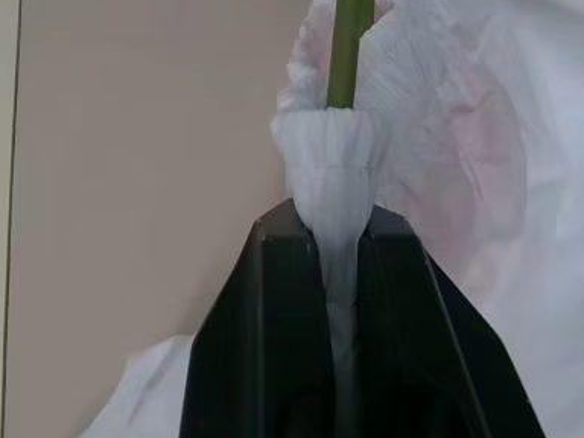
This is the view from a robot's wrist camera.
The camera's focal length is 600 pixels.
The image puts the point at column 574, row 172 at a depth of 0.204 meters.
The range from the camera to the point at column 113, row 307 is 0.249 meters.
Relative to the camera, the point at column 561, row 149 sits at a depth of 0.206 meters.
